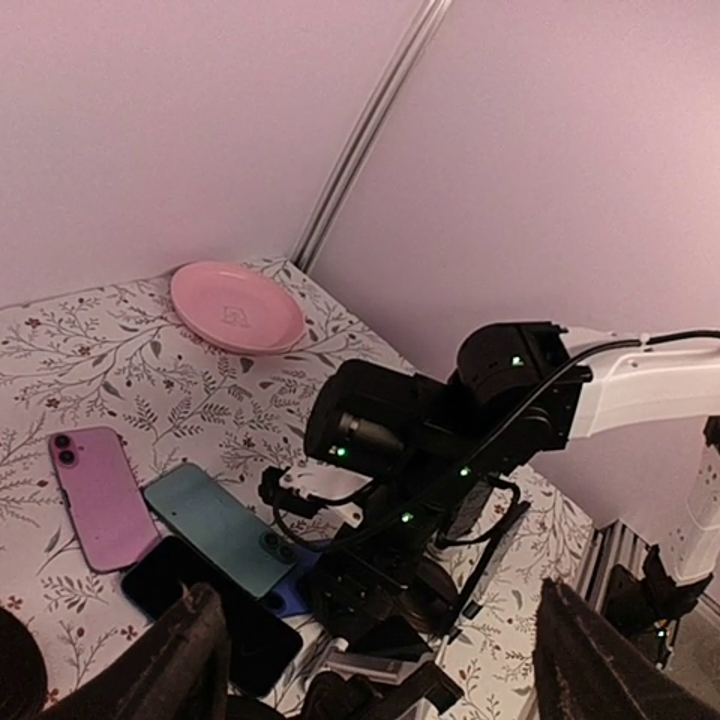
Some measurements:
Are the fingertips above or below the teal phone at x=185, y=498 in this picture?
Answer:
Below
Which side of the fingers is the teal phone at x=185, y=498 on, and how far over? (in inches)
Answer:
Left 7.0 inches
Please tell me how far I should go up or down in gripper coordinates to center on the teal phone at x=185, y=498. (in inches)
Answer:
Down 8.6 inches
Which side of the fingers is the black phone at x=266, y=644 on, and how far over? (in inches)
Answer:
Left 3.6 inches
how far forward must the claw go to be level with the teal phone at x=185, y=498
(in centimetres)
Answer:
Roughly 27.1 centimetres
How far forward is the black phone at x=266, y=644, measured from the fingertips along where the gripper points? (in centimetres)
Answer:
Roughly 16.0 centimetres
